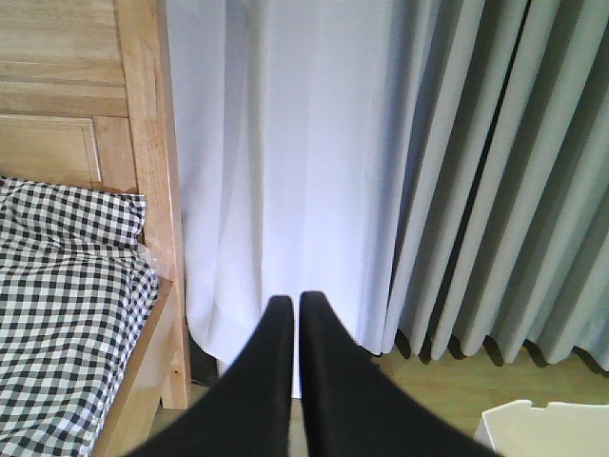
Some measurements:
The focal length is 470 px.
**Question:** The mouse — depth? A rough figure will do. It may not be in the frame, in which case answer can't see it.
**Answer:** can't see it

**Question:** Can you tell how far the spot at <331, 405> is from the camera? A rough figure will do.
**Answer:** 7 centimetres

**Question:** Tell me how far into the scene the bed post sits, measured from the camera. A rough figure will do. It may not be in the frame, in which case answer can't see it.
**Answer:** 88 centimetres

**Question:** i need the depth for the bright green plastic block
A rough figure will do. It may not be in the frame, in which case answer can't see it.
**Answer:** can't see it

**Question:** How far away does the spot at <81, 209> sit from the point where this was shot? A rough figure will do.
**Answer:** 85 centimetres

